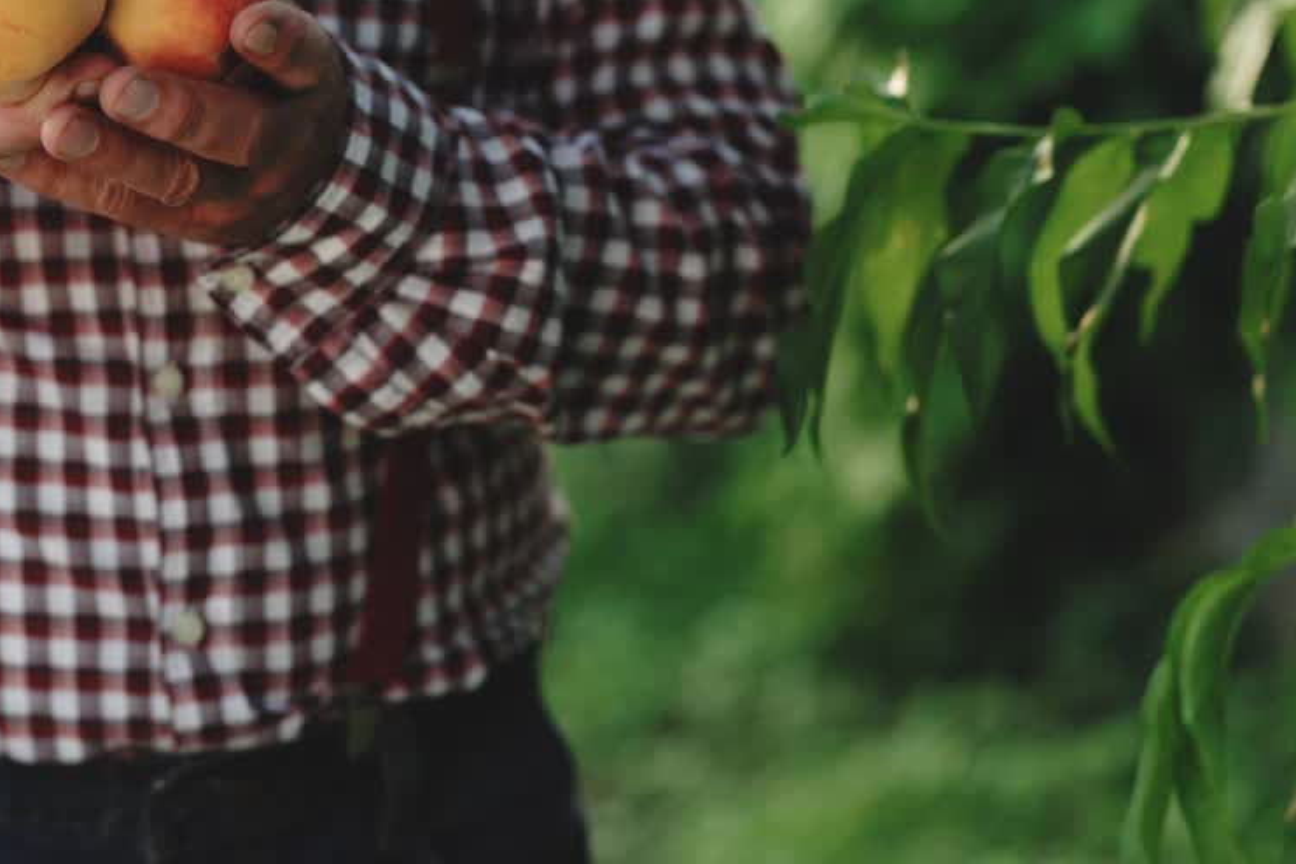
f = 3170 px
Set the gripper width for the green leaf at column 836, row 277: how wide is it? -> 0.040 m
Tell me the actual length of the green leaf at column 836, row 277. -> 0.122 m
